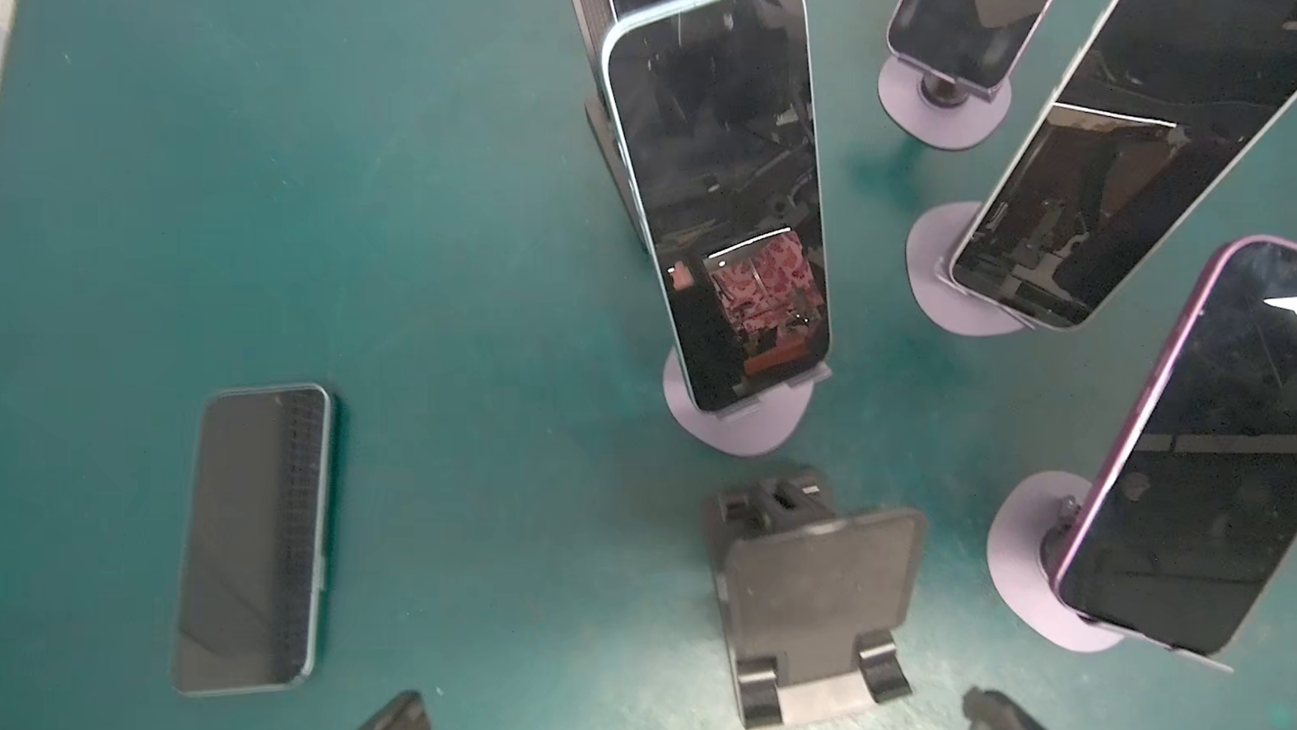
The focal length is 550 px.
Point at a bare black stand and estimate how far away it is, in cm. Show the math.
Position in the image: (816, 599)
Opposite edges: (720, 613), (916, 578)
Size in the image = √((916 − 720)² + (613 − 578)²) = 199 px
Actual size ≈ 7.2 cm
Depth = focal length × actual size / size in the image = 550 × 7.2 / 199 = 19.9 cm
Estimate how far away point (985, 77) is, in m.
0.305
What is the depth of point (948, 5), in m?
0.301
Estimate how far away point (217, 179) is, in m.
0.353
